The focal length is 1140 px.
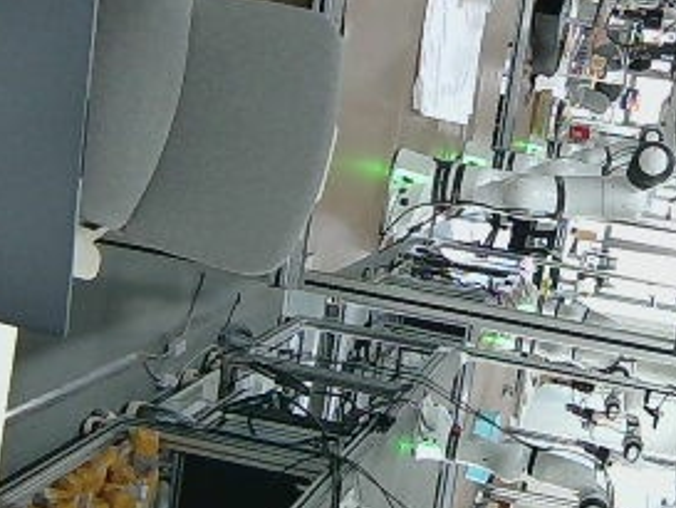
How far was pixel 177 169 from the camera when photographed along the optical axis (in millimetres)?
1356

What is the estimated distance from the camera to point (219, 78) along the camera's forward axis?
1.350 metres

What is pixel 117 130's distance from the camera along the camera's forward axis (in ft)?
4.146

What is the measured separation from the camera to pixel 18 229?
930 millimetres

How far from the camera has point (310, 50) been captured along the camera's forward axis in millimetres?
1336

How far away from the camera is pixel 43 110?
2.991 feet

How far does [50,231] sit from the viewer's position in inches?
36.40
